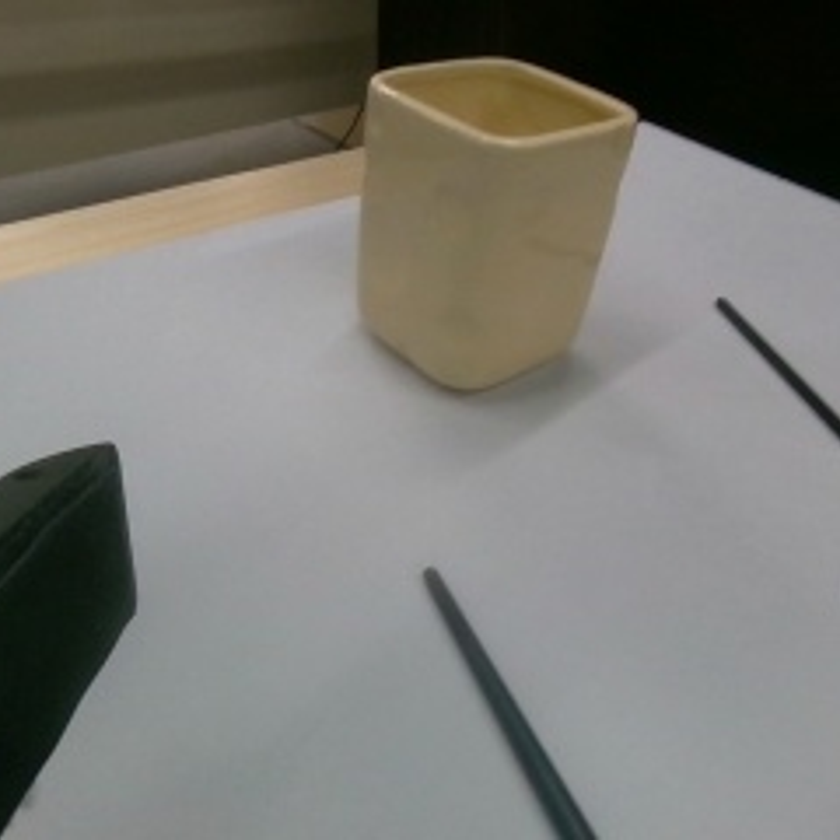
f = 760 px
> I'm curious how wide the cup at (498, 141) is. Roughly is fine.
approx. 10 cm
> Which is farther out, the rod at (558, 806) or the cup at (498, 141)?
the cup
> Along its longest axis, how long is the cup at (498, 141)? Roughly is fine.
approx. 14 cm
